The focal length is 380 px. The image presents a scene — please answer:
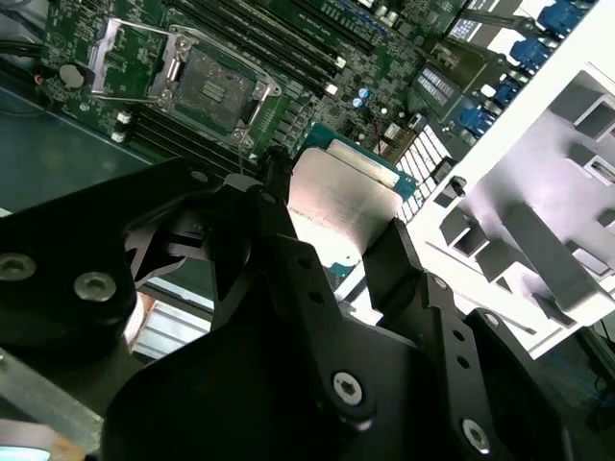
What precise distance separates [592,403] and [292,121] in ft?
7.418

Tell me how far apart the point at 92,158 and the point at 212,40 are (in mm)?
145

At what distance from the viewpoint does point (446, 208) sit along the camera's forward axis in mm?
216

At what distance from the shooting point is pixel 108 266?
0.222 feet

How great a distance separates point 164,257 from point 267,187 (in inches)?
1.43

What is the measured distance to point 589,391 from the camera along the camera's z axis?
1782mm

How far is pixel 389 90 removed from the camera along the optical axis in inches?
12.90

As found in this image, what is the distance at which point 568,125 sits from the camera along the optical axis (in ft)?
1.137

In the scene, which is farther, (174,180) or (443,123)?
(443,123)

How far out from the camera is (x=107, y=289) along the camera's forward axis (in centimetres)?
6.4

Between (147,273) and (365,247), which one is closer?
(147,273)

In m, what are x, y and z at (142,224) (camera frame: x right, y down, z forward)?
(-0.036, -0.001, 0.083)

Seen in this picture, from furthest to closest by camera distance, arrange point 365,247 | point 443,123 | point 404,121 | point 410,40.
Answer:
1. point 404,121
2. point 410,40
3. point 443,123
4. point 365,247

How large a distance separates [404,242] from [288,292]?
0.236 feet

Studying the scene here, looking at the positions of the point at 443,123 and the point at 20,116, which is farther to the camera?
the point at 20,116

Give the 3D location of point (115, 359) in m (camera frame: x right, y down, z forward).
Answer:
(-0.032, 0.022, 0.063)

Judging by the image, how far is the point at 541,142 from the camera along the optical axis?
1.175 feet

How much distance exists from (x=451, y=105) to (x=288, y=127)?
15.6 centimetres

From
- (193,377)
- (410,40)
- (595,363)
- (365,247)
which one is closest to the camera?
(193,377)

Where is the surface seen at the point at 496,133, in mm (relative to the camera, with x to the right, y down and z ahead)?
(96, -47, 192)

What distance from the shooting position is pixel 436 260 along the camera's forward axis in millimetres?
443

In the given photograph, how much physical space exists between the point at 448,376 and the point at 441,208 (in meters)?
0.154

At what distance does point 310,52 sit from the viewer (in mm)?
312
